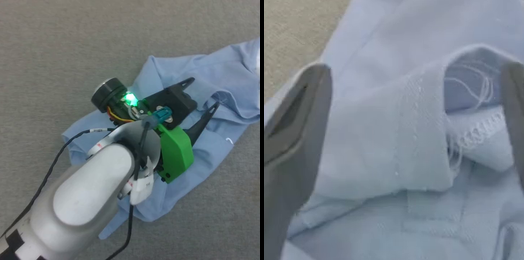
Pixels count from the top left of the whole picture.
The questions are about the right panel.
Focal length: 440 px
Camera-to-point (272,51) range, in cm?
Approx. 25.2cm.
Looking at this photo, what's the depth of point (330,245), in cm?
Approx. 17.6cm.
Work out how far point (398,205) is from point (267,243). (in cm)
Approx. 10.1cm.
